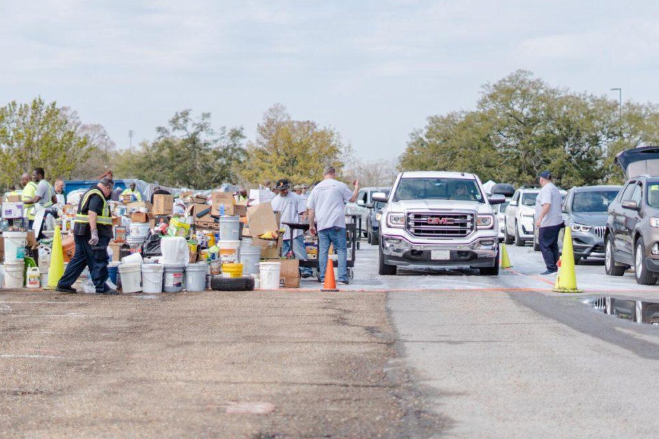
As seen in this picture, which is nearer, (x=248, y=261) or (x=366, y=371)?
(x=366, y=371)

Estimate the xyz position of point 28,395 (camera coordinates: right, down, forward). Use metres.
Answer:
(-2.13, 1.24, 7.07)

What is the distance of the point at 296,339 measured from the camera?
1001 centimetres

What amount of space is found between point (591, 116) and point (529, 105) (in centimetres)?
450

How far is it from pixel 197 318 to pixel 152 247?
16.5 feet

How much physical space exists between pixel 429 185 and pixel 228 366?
11782mm

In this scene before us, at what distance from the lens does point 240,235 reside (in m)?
17.8

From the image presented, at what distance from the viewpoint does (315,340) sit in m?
9.91

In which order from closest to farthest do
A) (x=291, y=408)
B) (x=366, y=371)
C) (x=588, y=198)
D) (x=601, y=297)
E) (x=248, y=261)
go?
1. (x=291, y=408)
2. (x=366, y=371)
3. (x=601, y=297)
4. (x=248, y=261)
5. (x=588, y=198)

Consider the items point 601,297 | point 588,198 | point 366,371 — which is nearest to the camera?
point 366,371

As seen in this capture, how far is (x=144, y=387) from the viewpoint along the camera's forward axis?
7.32 meters

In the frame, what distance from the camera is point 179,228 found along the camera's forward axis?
1644cm

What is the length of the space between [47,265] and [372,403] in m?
10.9

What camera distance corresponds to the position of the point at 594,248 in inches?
853

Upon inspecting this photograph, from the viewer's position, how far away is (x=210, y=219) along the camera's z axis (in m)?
17.9

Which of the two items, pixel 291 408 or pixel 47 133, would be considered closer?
pixel 291 408

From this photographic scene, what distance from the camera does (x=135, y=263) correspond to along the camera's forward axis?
15.6m

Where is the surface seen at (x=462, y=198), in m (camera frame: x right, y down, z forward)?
(2.58, -0.40, 19.36)

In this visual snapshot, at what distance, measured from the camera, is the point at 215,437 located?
5.74 meters

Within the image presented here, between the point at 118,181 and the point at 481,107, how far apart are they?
45.0m

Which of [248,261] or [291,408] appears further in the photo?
[248,261]

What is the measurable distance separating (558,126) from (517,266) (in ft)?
176

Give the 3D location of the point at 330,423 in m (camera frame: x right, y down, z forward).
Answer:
(0.01, 1.24, 6.12)
